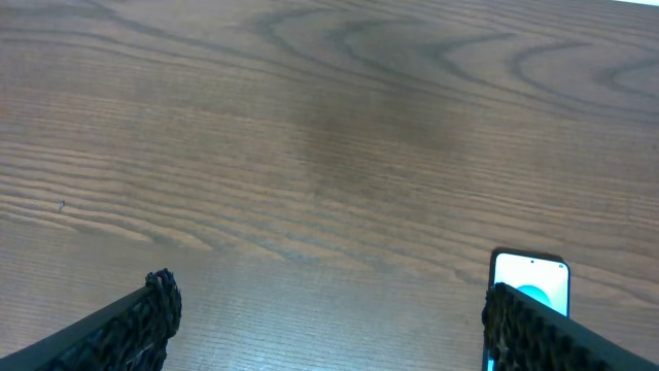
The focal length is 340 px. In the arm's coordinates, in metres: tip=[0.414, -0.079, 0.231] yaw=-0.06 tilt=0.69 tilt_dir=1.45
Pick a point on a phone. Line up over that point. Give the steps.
Phone: at (533, 272)
Spot straight below the gripper: (318, 276)
Gap right in the image ≈ 0.209 m
Gap up in the image ≈ 0.005 m
Image right, in the arm's axes = (cos(yaw), sin(yaw)) = (cos(-0.06), sin(-0.06)) = (0.998, -0.060)
Image up, in the arm's axes = (-sin(yaw), cos(yaw)) = (0.060, 0.998)
Move = gap right × image right + gap up × image up = 0.209 × (0.998, -0.060) + 0.005 × (0.060, 0.998) = (0.209, -0.008) m
Goal = tip + move = (0.414, -0.079) + (0.209, -0.008) = (0.623, -0.087) m
Length of the move = √(0.209² + (-0.008)²) = 0.209 m
Lined up to begin with (within 0.02 m)? 0.209 ≥ 0.02, so no
